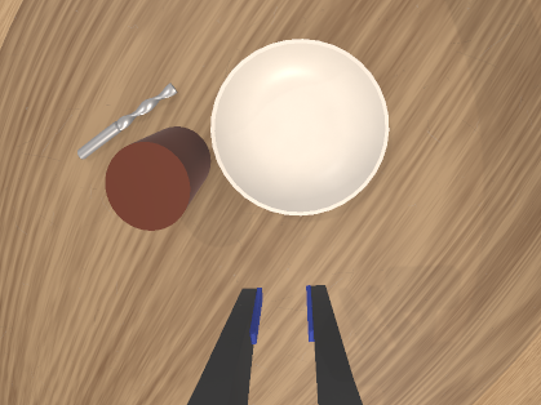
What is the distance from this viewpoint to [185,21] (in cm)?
26.6

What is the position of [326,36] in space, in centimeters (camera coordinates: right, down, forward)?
(4.1, -13.0, 27.0)

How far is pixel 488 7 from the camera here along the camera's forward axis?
25.7cm

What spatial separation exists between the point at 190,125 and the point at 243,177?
61 millimetres

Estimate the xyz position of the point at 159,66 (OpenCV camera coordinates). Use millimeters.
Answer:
(-90, -107, 277)

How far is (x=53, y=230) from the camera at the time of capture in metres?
0.32

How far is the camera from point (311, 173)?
29.9cm

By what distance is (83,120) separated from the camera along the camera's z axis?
0.949 feet

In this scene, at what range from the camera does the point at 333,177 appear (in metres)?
0.29

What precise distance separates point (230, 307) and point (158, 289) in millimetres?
70

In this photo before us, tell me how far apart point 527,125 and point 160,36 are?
0.34m

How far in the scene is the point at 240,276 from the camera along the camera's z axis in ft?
1.09

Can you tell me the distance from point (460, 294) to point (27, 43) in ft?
1.58

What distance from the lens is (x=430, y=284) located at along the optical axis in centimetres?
33.8

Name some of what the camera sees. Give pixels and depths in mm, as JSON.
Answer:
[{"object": "bowl", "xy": [300, 127], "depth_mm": 289}, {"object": "cylinder", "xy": [158, 177], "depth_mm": 220}]
